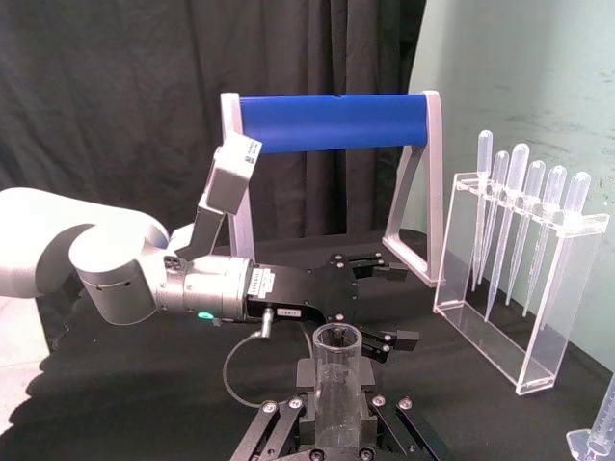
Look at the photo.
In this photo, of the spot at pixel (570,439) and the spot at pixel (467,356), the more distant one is the spot at pixel (467,356).
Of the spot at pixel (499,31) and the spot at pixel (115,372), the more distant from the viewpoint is the spot at pixel (499,31).
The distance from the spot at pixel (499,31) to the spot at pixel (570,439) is 88.2 cm.
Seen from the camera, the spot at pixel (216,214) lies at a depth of 26.3 cm.
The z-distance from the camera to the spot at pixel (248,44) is 102.0 cm.
